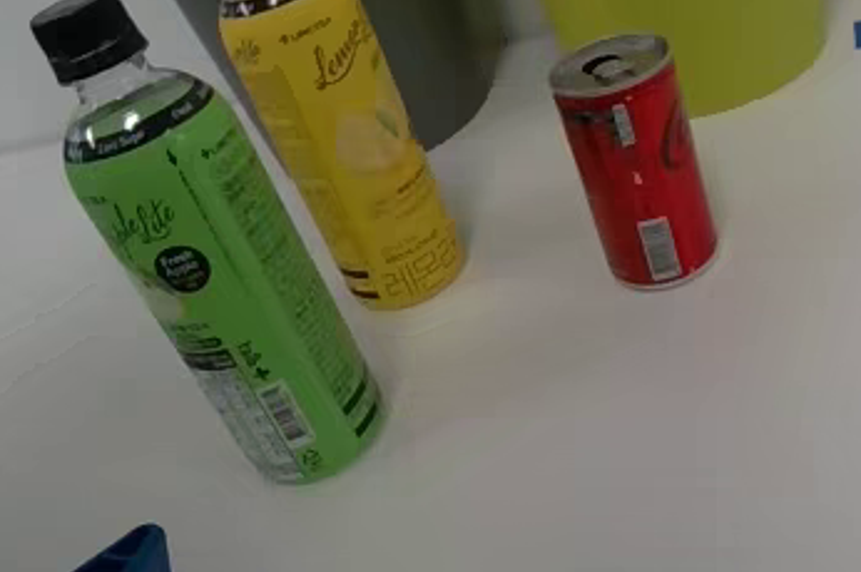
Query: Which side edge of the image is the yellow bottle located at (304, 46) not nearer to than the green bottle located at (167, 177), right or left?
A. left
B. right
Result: A
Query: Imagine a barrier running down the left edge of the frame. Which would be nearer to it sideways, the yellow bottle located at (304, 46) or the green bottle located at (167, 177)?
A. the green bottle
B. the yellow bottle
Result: A
